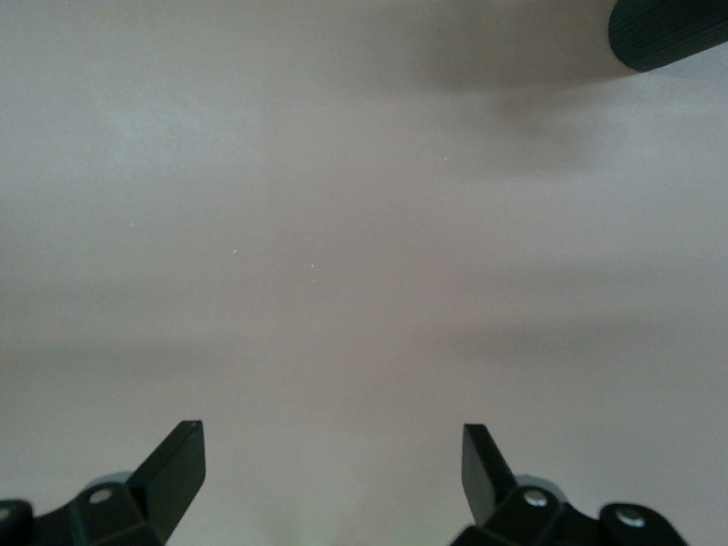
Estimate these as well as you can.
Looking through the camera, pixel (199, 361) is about 58.3 centimetres away.
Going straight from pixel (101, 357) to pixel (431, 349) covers 43.9 centimetres.
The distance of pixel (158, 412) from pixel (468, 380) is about 42.2 centimetres.
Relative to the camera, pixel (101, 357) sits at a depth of 58.3 centimetres.
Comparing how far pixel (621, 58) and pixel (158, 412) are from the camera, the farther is pixel (158, 412).
